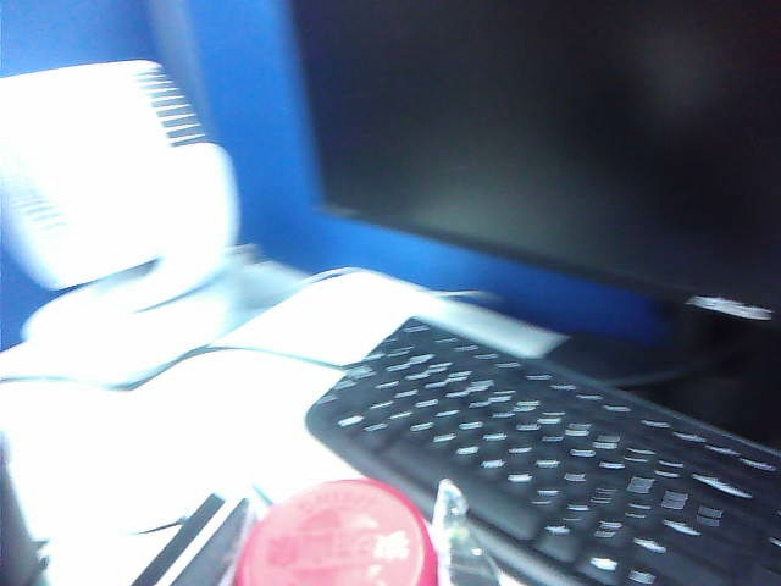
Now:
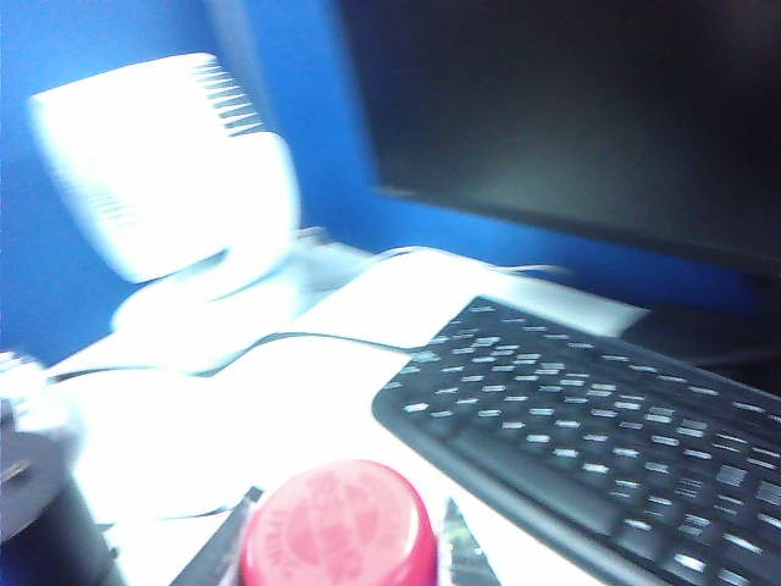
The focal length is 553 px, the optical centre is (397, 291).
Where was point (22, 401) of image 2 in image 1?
out of view
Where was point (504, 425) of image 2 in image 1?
[435, 438]
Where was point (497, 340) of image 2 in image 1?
[430, 357]
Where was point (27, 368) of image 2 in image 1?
out of view
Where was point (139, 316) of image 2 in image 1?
[57, 325]
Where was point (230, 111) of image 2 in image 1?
[173, 120]
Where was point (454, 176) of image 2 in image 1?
[397, 198]
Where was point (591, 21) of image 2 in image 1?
[530, 65]
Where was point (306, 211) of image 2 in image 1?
[242, 227]
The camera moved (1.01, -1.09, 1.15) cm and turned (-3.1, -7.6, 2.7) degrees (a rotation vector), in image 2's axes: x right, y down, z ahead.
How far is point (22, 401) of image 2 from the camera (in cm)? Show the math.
Same point in image 1: out of view, so can't triangulate
Estimated depth ≈ 51.6 cm
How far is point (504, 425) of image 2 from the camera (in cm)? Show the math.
Same point in image 1: (435, 438)
Lens distortion: small
Without the rotation = (435, 438) rotated by (3.1, 7.6, -2.7) degrees = (515, 405)
Shift in y = 405 - 425 = -20 px
Pixels from centre = 405 - 291 = 114 px
Depth = (focal length · move down - pixels from centre · move ahead) / shift = (553 · (-1.09) - 114 · 1.15) / (-20) = (-602.77 - 131.1) / (-20) = -733.87 / (-20) = 36.7 cm
